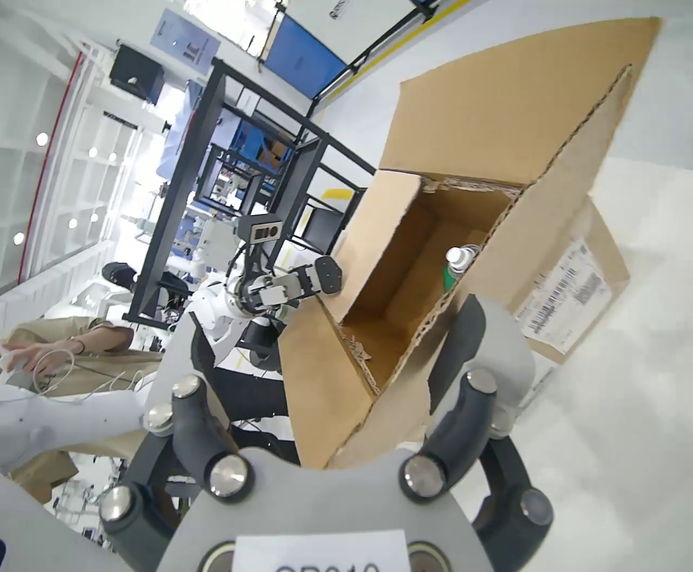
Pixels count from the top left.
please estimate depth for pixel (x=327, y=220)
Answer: About 217.8 cm.
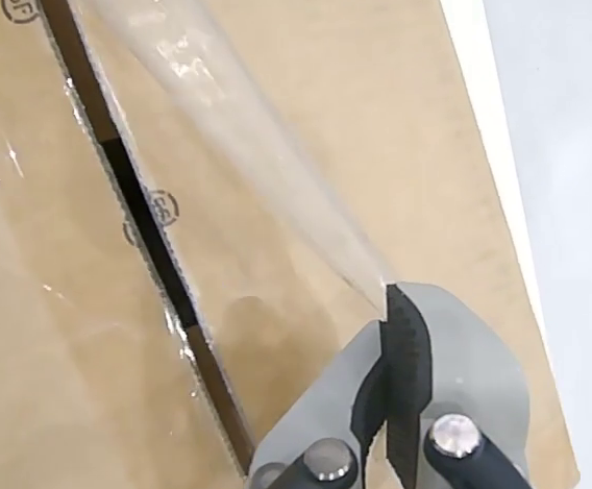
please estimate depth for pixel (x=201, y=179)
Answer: About 15.7 cm.
